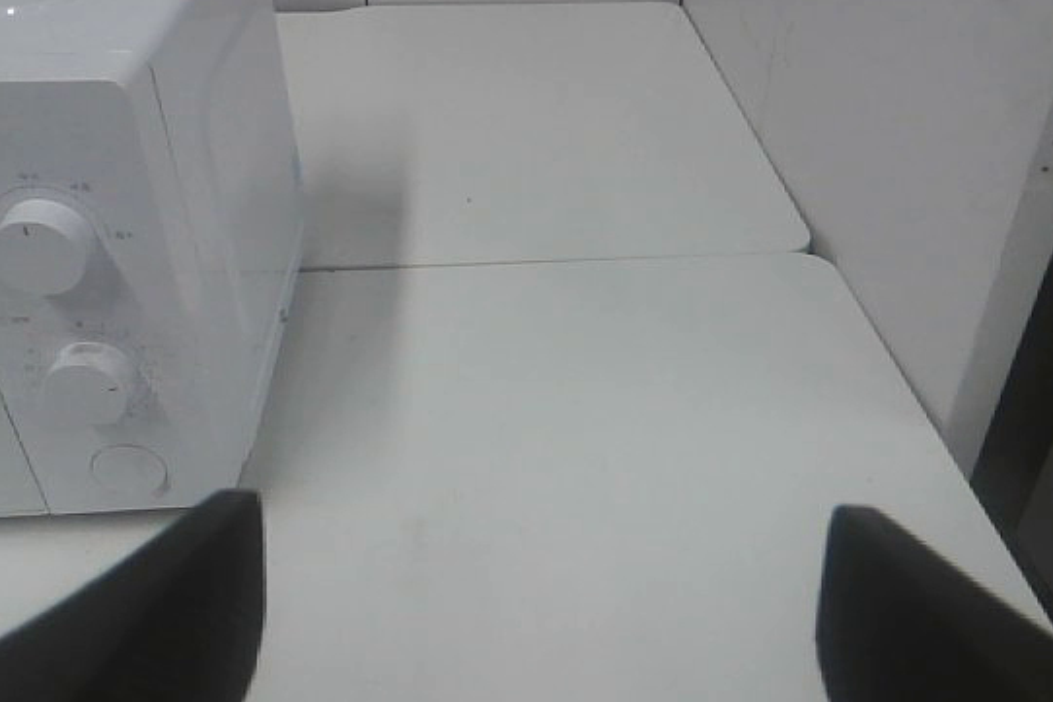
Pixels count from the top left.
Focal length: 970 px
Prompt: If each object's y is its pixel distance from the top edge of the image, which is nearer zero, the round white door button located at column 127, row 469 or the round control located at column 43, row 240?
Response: The round control

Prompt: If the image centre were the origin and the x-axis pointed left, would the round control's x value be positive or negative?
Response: Positive

